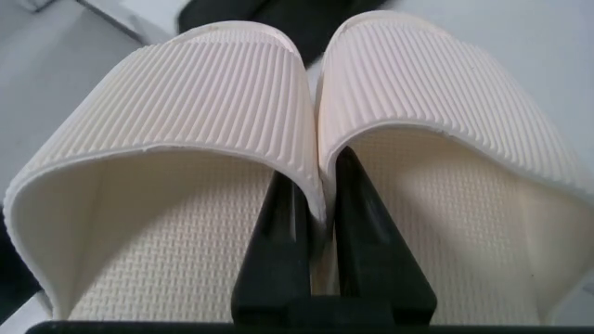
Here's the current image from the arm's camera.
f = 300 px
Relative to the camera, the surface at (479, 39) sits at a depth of 29 centimeters.
